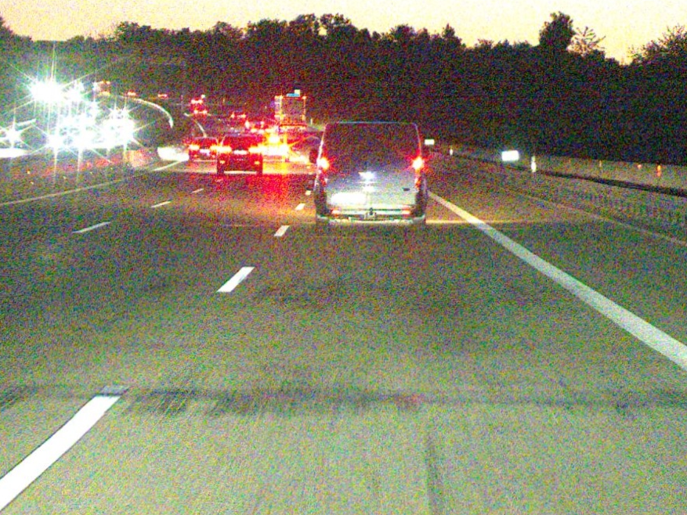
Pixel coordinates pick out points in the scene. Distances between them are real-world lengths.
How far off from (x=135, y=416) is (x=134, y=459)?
193cm

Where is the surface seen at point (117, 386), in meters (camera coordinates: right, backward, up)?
(-1.44, -17.18, -0.81)

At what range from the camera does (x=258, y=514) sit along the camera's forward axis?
11.5m

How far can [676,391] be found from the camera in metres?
17.2

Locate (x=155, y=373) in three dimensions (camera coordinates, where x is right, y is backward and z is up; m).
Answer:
(-1.25, -18.00, -0.77)

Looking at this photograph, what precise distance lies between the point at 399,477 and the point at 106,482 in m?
1.38

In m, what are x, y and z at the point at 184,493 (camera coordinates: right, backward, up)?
(-0.71, -12.13, -1.05)

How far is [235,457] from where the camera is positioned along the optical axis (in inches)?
531

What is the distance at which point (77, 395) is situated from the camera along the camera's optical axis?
16329mm

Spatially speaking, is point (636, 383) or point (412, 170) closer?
point (636, 383)

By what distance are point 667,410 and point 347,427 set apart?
226 cm

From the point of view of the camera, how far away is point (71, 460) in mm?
13267

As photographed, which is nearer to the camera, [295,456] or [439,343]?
[295,456]

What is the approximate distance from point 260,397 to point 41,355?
10.7ft

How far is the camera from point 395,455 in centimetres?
1368

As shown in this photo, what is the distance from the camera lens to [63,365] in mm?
18635

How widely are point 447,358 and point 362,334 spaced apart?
2.68 metres

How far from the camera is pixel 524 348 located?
2085 centimetres

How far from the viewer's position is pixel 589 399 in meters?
16.7

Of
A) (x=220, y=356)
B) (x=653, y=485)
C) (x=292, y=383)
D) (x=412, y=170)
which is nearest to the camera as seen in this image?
(x=653, y=485)

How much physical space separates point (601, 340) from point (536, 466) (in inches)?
353

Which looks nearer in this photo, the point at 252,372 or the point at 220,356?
the point at 252,372

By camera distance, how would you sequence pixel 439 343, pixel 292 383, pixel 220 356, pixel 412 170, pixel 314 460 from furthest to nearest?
pixel 412 170 > pixel 439 343 > pixel 220 356 > pixel 292 383 > pixel 314 460
